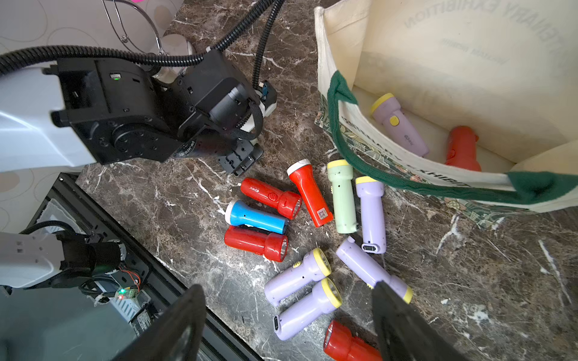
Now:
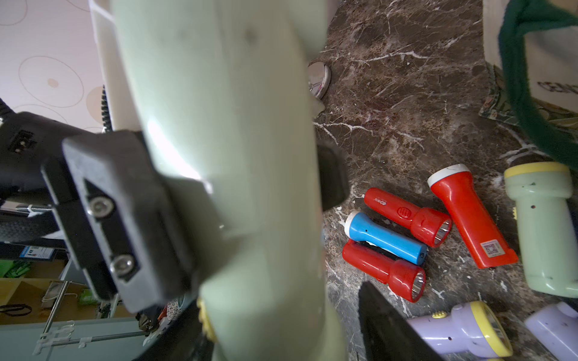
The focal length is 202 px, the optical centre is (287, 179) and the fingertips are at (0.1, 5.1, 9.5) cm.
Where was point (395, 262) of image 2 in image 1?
[268, 236]
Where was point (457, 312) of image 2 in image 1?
[306, 258]
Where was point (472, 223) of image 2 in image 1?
[312, 199]
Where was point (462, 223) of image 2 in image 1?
[307, 199]
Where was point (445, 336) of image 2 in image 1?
[300, 277]
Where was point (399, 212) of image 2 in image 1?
[269, 197]
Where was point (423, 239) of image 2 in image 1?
[285, 214]
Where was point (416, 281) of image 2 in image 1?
[282, 246]
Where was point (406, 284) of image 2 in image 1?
[276, 250]
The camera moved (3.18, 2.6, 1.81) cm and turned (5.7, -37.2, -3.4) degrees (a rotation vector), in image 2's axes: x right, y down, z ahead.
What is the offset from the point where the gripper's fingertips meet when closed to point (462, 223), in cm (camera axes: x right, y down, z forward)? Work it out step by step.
Same point in image 1: (307, 199)
Lens distortion: small, but non-square pixels can throw off triangulation
Estimated depth ≈ 24.9 cm
Right of the camera ≈ 21.6 cm
Down from the camera ≈ 5.1 cm
Offset = (right, down, depth) − fingertips = (21.6, 5.1, 24.9) − (0.1, 5.1, 9.5) = (21.5, 0.0, 15.4) cm
Between the fingers? no
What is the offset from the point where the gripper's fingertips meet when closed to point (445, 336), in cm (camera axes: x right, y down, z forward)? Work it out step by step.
Same point in image 1: (300, 277)
Lens distortion: small
With the camera's turn undone = (300, 277) rotated by (-5.7, 37.2, 3.4) degrees = (459, 346)
Disparity in x = 459 − 445 = 14 px
Pixels from centre = 459 − 287 = 172 px
Depth = (focal length × move right − pixels from centre × move ahead) ÷ disparity = (202 × 3.18 − 172 × 1.81) ÷ 14 = (642.36 − 311.32) ÷ 14 = 331.04 ÷ 14 = 23.6 cm
Right of the camera ≈ 18.4 cm
Down from the camera ≈ 17.2 cm
Offset = (right, down, depth) − fingertips = (18.4, 17.2, 23.6) − (0.1, 5.1, 9.5) = (18.3, 12.1, 14.1) cm
Between the fingers? no
